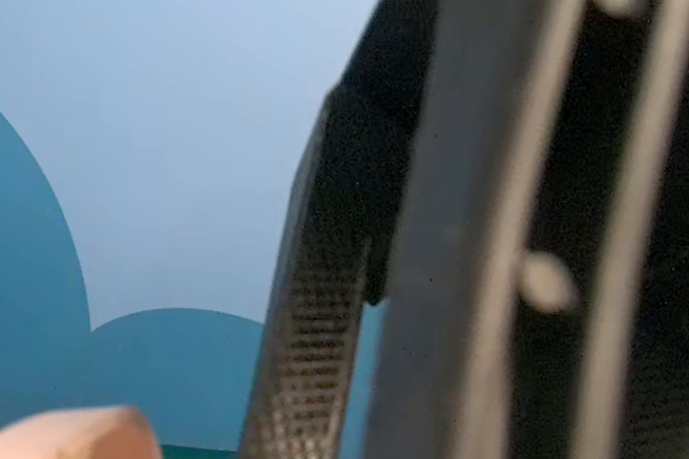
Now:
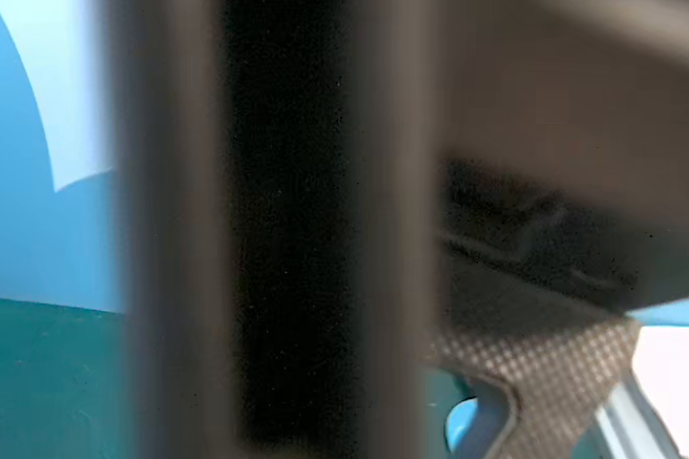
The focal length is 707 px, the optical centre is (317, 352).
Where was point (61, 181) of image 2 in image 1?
[97, 320]
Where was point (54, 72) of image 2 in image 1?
[92, 224]
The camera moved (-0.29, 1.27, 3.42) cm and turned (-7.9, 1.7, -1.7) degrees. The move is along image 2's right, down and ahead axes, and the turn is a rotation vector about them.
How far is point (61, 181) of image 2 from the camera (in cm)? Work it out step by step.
Match in image 1: (97, 320)
Lens distortion: small, but non-square pixels can throw off triangulation
Depth ≈ 60.2 cm
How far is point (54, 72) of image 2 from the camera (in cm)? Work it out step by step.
Match in image 1: (92, 224)
Lens distortion: small, but non-square pixels can throw off triangulation
Depth ≈ 55.9 cm
